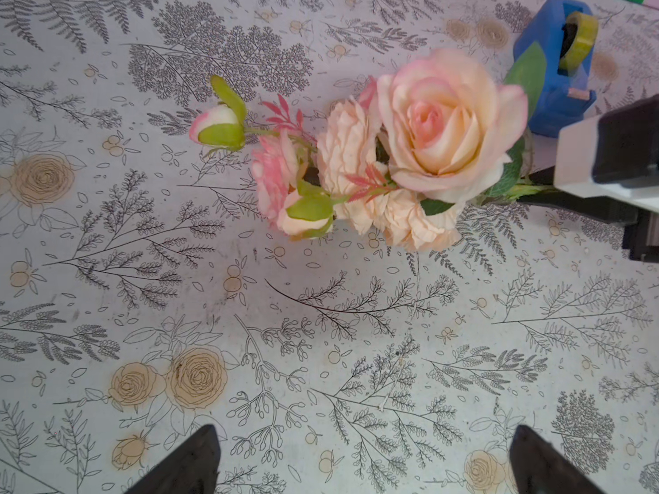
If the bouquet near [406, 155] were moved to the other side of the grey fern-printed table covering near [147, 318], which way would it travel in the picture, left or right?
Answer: Left
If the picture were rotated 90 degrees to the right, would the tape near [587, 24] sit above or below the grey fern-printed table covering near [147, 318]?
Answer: Below
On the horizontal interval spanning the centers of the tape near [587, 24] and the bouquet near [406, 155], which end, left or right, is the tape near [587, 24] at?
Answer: Right
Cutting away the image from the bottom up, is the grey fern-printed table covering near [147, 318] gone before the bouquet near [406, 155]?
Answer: Yes
